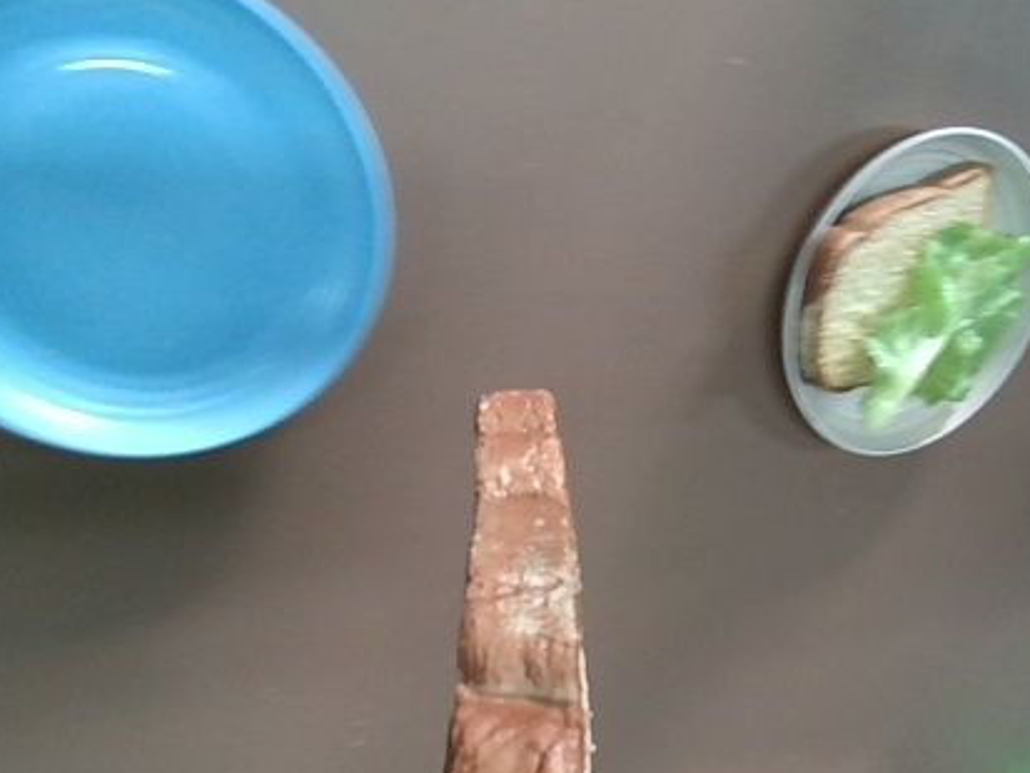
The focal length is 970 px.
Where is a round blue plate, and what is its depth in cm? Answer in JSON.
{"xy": [103, 185], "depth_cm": 38.8}
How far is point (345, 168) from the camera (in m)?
0.41
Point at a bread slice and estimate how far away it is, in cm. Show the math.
Location: (864, 260)
Edges: (802, 371), (946, 170)
Size in pixels = sqrt((946 - 802)**2 + (371 - 170)**2) = 247 px
Actual size ~ 14.0 cm
Distance = focal length * actual size / size in pixels = 970 * 14.0 / 247 = 55.0 cm
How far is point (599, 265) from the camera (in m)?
0.50
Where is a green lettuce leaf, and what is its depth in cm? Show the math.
Location: (928, 347)
Edges: (882, 425), (1000, 234)
Size in pixels = sqrt((1000 - 882)**2 + (425 - 234)**2) = 225 px
Actual size ~ 13.2 cm
Distance = focal length * actual size / size in pixels = 970 * 13.2 / 225 = 56.9 cm
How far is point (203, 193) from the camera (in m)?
0.40
